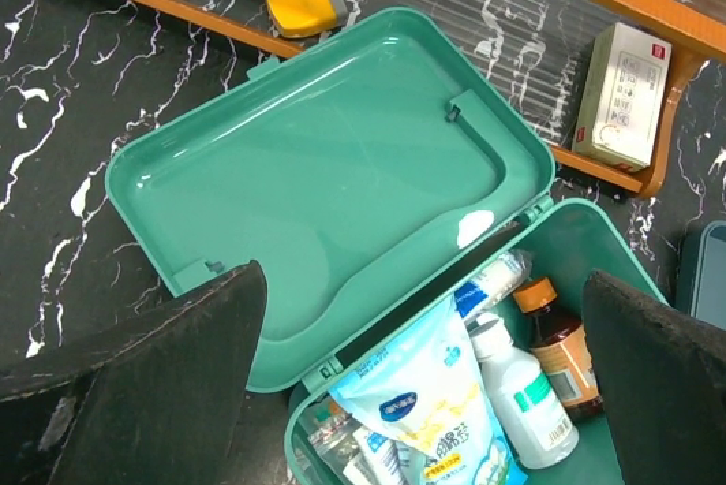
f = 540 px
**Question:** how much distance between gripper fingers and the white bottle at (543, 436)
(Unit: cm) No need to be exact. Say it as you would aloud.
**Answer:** Twenty-five centimetres

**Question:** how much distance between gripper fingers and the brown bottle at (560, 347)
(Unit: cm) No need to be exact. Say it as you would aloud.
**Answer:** Twenty-five centimetres

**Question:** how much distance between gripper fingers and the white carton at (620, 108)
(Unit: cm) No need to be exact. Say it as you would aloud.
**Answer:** Thirty-four centimetres

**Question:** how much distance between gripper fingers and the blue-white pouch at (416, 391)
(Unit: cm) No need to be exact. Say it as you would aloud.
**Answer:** Seventeen centimetres

